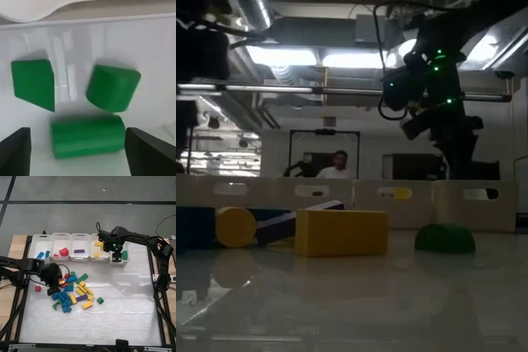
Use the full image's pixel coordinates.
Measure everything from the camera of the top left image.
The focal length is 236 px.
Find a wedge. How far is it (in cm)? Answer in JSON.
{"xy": [33, 84], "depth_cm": 18.1}
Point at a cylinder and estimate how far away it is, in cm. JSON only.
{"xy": [87, 136], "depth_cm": 20.1}
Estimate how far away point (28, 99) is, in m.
0.19
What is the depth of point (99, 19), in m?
0.10
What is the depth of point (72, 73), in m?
0.19
